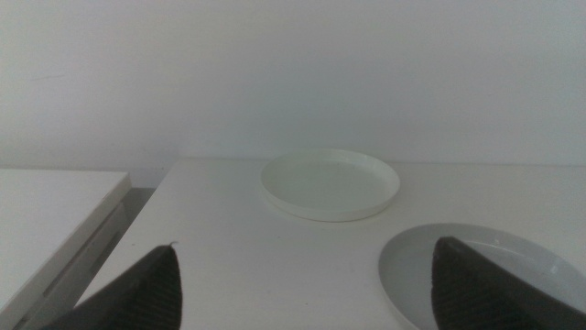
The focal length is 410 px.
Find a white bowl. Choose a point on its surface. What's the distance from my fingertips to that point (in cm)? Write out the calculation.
Where the fingertips would meet: pixel (310, 266), depth ≈ 11.9 cm
White bowl: pixel (330, 183), depth ≈ 56.6 cm
Ahead = object depth - fingertip depth = 56.6 - 11.9 = 44.7 cm
Right of the fingertips ≈ 4.2 cm
Down from the fingertips ≈ -0.6 cm
Total distance = √(ahead² + right² + down²) = √(44.7² + 4.2² + (-0.6)²) = 44.9 cm
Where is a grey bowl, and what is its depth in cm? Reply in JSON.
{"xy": [413, 269], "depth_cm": 40.3}
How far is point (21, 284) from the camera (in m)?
0.379
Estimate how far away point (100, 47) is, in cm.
58.1
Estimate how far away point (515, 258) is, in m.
0.419
